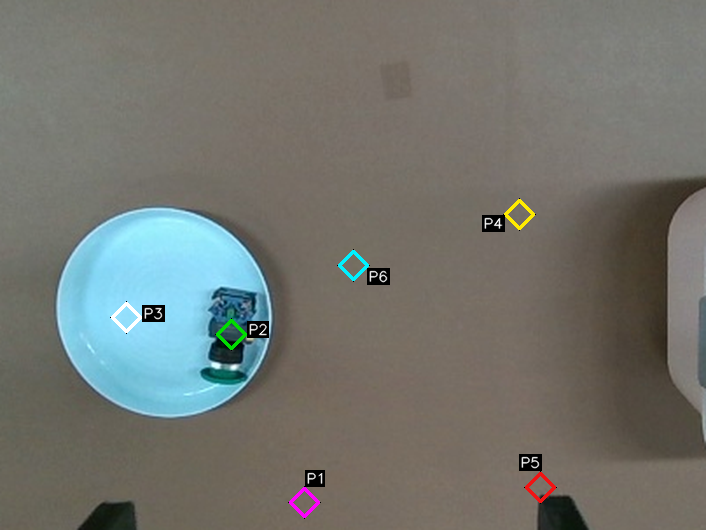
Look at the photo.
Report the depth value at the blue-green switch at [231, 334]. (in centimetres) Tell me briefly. 58 centimetres.
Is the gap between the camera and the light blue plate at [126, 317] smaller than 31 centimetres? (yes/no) No.
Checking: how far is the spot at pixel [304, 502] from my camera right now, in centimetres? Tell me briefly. I'd say 63 centimetres.
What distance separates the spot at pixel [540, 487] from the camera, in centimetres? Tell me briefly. The camera is 62 centimetres from the spot at pixel [540, 487].
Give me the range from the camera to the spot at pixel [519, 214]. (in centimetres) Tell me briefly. That's 58 centimetres.
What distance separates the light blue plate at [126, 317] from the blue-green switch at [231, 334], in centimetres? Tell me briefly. That's roughly 10 centimetres.
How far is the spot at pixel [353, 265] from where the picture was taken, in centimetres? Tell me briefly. I'd estimate 60 centimetres.
